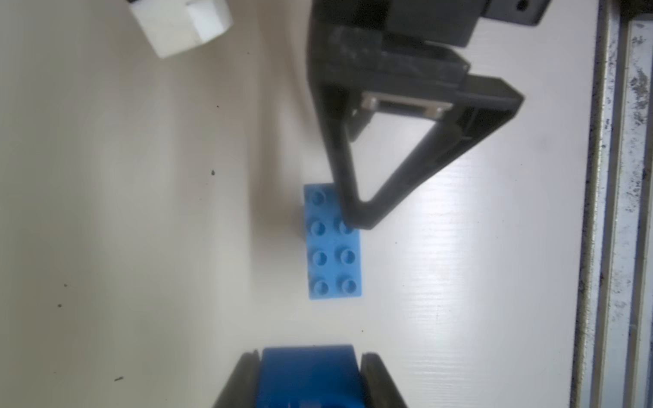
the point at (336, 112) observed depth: 3.9 inches.
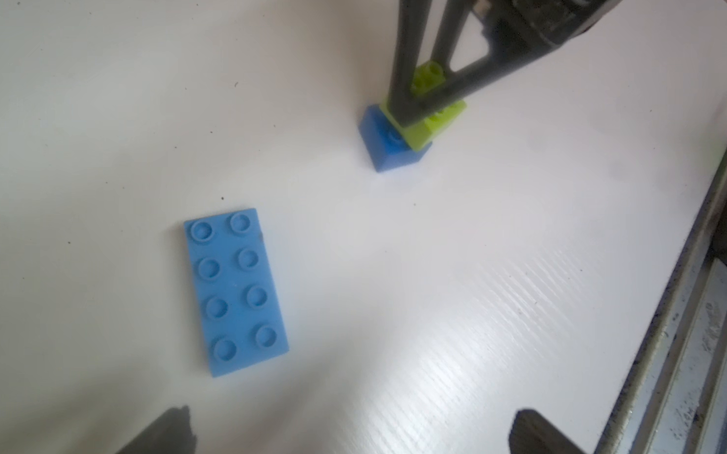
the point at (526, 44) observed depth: 4.5 inches.
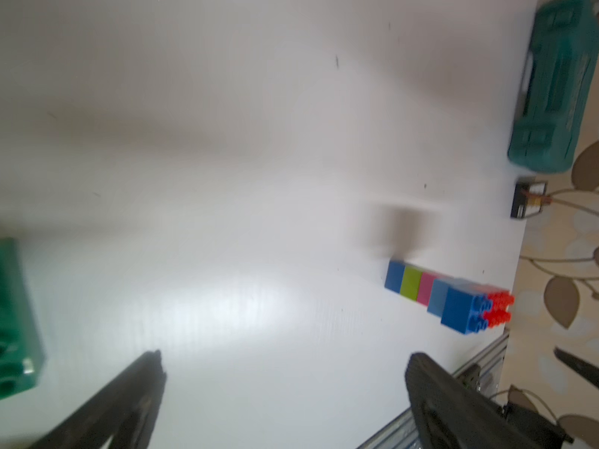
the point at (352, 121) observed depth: 8.9 inches.
